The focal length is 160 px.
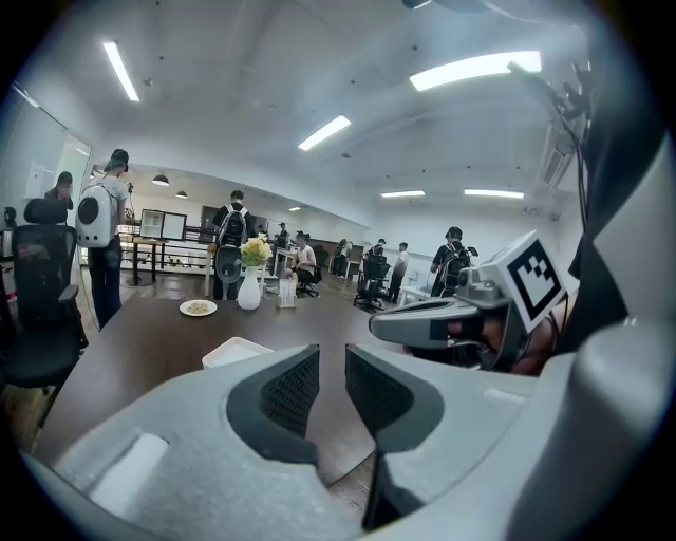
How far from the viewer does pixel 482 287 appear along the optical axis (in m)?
0.117

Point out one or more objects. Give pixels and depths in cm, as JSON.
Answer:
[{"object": "tissue holder", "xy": [286, 292], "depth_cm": 80.4}]

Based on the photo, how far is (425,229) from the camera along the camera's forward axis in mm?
4067

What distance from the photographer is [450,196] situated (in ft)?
11.571

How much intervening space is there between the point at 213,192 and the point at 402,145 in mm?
4553

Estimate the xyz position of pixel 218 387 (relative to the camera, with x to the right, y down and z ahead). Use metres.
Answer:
(-0.048, 0.050, 0.048)

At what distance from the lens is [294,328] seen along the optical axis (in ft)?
2.001

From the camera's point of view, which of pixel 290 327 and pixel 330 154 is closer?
pixel 290 327

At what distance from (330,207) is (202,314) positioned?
14.344ft

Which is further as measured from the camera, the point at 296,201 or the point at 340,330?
the point at 296,201

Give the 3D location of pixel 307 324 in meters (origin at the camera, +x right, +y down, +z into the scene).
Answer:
(-0.118, 0.248, 0.661)

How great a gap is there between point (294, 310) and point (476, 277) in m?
0.773

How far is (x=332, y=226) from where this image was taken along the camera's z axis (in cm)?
521.5

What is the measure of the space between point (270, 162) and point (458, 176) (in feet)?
14.251

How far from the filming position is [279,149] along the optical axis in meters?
3.090

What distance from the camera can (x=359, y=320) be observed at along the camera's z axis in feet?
2.669

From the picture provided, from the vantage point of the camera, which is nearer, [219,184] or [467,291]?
[467,291]

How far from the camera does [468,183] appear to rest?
2.855 m
